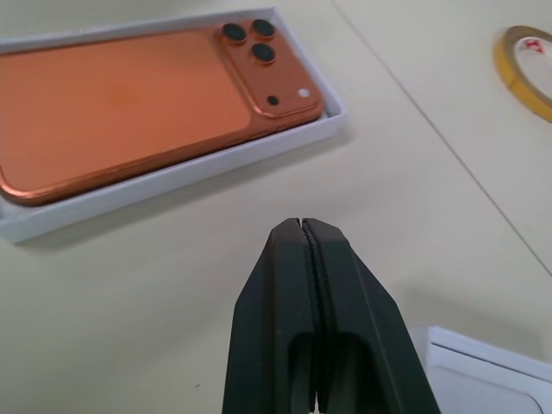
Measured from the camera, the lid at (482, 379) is 0.171 m away.
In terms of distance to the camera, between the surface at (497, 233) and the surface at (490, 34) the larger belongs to the surface at (490, 34).
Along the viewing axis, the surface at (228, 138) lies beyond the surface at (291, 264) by 0.107 m.
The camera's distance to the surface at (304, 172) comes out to 0.205 m.
